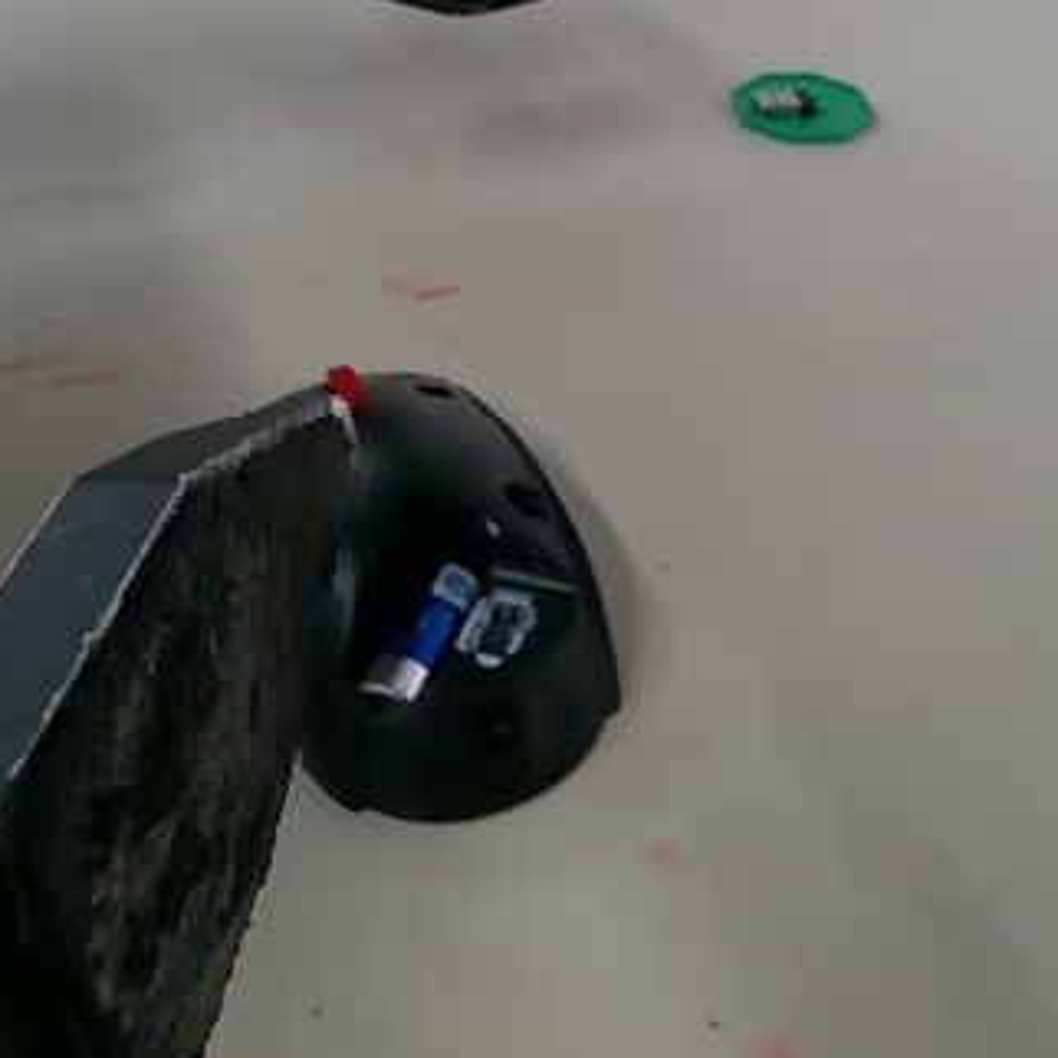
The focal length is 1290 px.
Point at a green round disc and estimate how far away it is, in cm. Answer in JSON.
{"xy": [806, 110], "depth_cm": 43.1}
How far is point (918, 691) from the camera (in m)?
0.242
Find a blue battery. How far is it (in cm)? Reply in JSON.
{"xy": [412, 658], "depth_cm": 21.4}
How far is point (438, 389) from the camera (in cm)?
27.3
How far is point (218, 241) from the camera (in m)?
0.358
